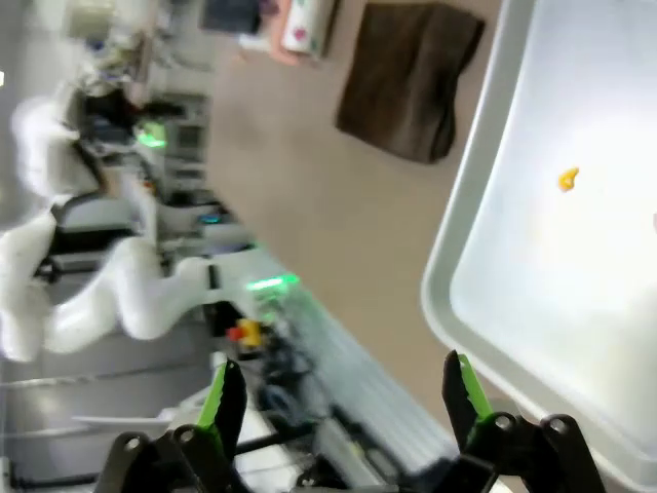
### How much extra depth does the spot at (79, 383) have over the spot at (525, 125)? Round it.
100 inches

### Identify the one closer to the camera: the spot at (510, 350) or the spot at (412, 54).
the spot at (510, 350)

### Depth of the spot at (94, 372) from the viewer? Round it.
117 inches

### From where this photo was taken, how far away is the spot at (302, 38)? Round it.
17 inches

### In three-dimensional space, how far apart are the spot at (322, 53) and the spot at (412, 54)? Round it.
7 inches

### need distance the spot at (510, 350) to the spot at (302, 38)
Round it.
17 inches

